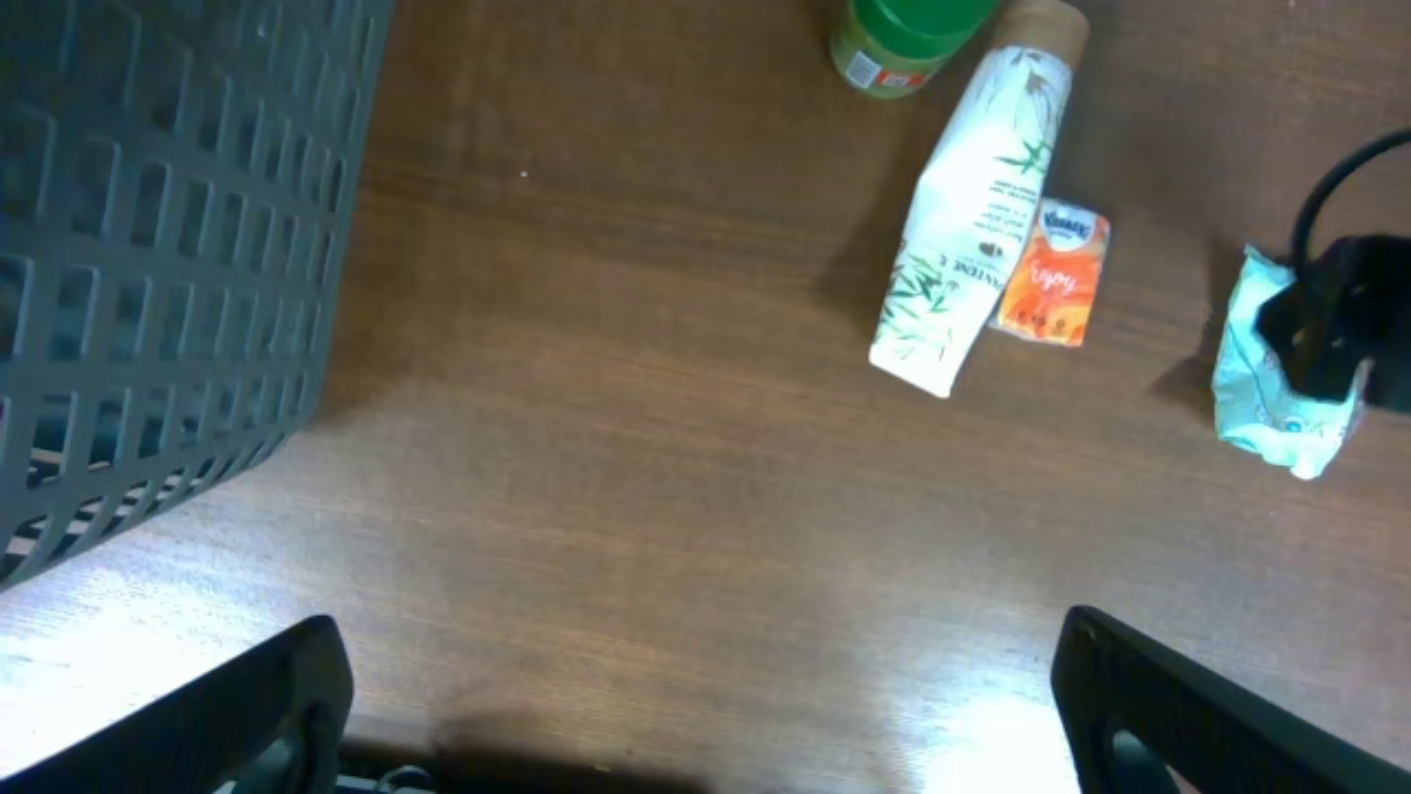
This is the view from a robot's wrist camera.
The longest visible dimension of the orange box at <1046, 307> is 7.9 centimetres.
From where the picture was taken, the orange box at <1046, 307> is about 40.0 centimetres away.
